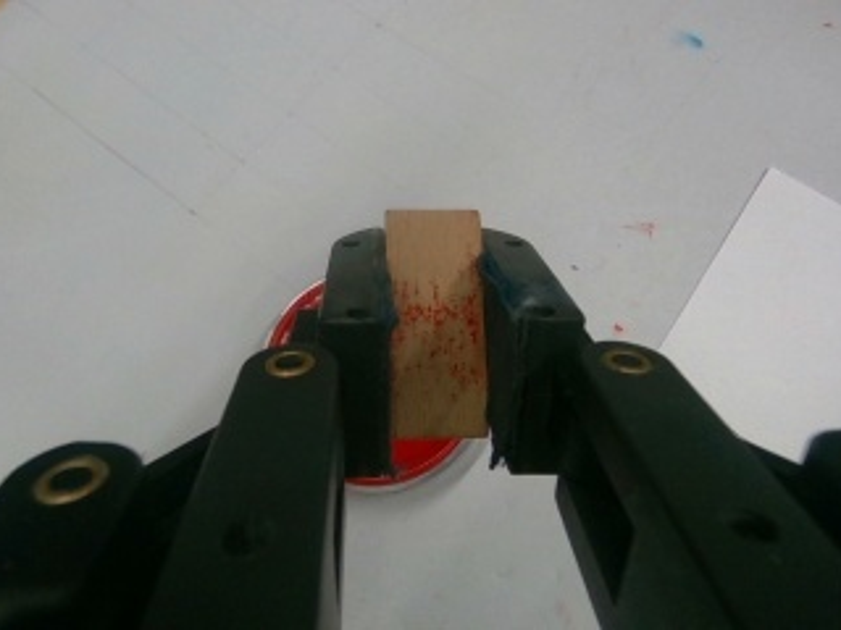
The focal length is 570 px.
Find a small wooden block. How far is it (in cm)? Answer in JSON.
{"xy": [432, 237], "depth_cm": 10.8}
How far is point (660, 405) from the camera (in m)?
0.070
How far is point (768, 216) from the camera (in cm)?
21.9
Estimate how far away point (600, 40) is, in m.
0.247
